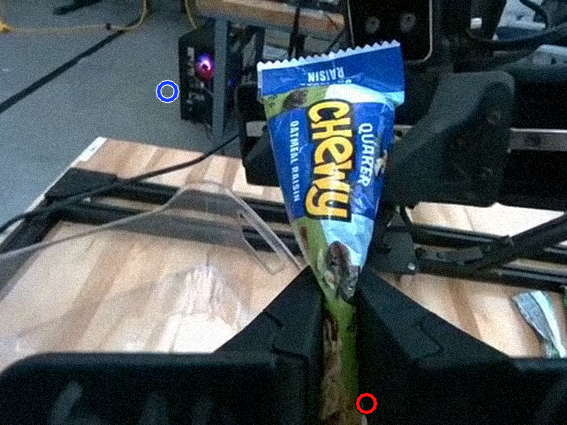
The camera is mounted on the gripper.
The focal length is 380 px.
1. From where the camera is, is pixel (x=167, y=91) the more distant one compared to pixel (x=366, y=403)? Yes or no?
yes
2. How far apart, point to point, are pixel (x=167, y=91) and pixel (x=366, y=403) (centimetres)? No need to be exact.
roughly 289 cm
